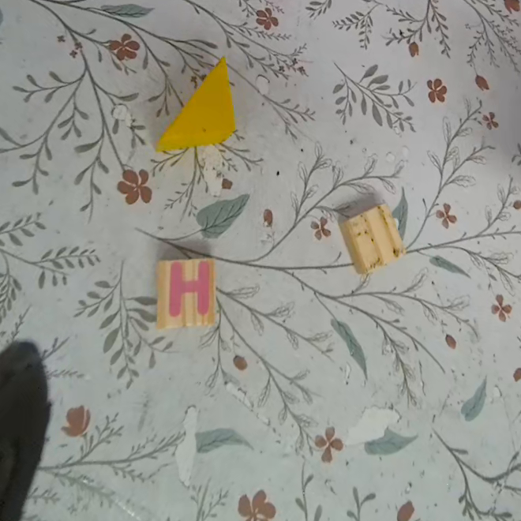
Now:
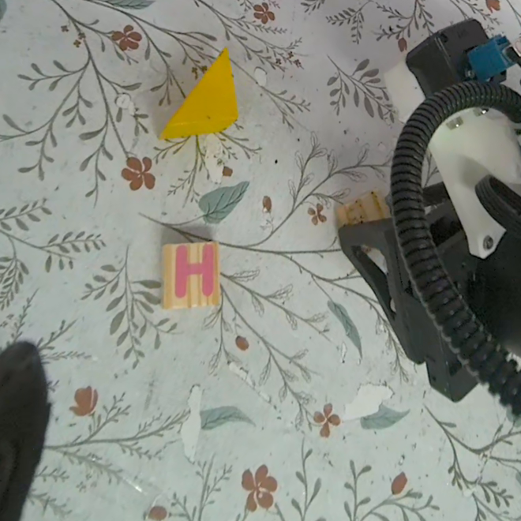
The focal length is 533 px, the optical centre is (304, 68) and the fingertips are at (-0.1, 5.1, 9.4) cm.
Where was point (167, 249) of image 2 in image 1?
[163, 265]
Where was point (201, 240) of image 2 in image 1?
[198, 256]
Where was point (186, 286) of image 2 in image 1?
[181, 304]
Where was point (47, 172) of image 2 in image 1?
[42, 186]
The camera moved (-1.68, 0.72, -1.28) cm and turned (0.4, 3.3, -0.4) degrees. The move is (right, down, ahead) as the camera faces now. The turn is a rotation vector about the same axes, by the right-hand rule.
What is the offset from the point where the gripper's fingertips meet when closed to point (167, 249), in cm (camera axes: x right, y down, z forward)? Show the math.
Same point in image 1: (163, 265)
Lens distortion: small
Without the rotation = (163, 265) rotated by (-0.4, -3.3, 0.4) degrees = (128, 272)
Shift in x = 128 - 167 = -39 px
Pixels from centre = 128 - 304 = -176 px
Depth = (focal length × move right - pixels from centre × move ahead) / shift = (533 × (-1.68) - (-176) × (-1.28)) / (-39) = (-895.44 - 225.28) / (-39) = -1120.72 / (-39) = 28.7 cm
Right of the camera ≈ -7.3 cm
Down from the camera ≈ 9.1 cm
Offset = (right, down, depth) - fingertips = (-7.3, 9.1, 28.7) - (-0.1, 5.1, 9.4) = (-7.2, 4.0, 19.3) cm
Between the fingers? no
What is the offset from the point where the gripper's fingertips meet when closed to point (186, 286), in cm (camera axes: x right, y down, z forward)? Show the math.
Same point in image 1: (181, 304)
Lens distortion: small
Without the rotation = (181, 304) rotated by (-0.4, -3.3, 0.4) degrees = (146, 311)
Shift in x = 146 - 186 = -40 px
Pixels from centre = 146 - 304 = -158 px
Depth = (focal length × move right - pixels from centre × move ahead) / shift = (533 × (-1.68) - (-158) × (-1.28)) / (-40) = (-895.44 - 202.24) / (-40) = -1097.68 / (-40) = 27.4 cm
Right of the camera ≈ -6.0 cm
Down from the camera ≈ 10.5 cm
Offset = (right, down, depth) - fingertips = (-6.0, 10.5, 27.4) - (-0.1, 5.1, 9.4) = (-5.9, 5.4, 18.0) cm
Between the fingers? no
